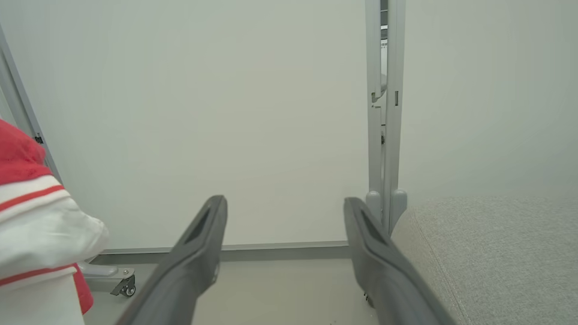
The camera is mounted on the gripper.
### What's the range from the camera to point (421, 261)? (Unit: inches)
16.3 in

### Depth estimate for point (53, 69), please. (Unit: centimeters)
78.0 cm

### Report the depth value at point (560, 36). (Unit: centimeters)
66.4 cm

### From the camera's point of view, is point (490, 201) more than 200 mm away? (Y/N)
Y

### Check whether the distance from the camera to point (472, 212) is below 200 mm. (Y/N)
N

